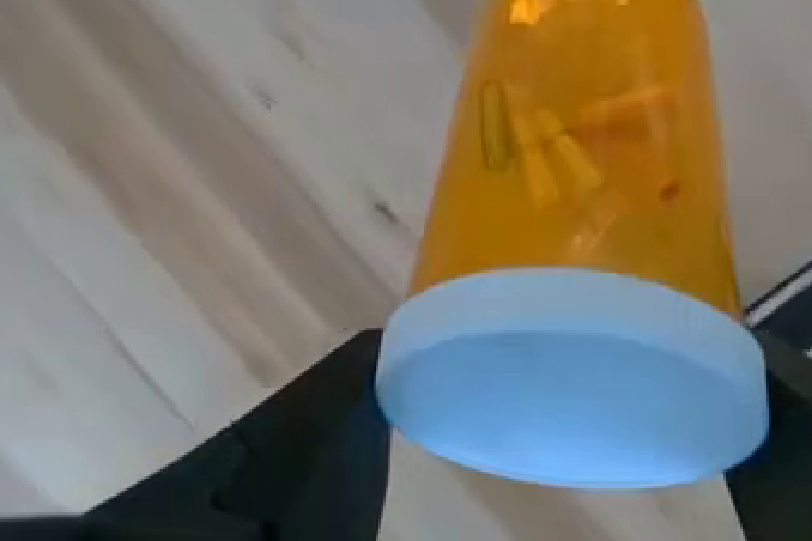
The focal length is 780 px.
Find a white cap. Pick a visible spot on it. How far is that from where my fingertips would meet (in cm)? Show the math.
Where the fingertips would meet: pixel (546, 360), depth ≈ 10.9 cm
White cap: pixel (571, 379), depth ≈ 8.1 cm
Forward = object depth - fingertip depth = 8.1 - 10.9 = -2.8 cm
Right of the fingertips ≈ 0.0 cm
Down from the fingertips ≈ -0.3 cm
Straight-line distance = √(forward² + right² + down²) = √((-2.8)² + 0.0² + (-0.3)²) = 2.8 cm
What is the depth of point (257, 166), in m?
0.35
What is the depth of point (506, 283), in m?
0.08
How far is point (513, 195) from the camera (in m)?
0.09
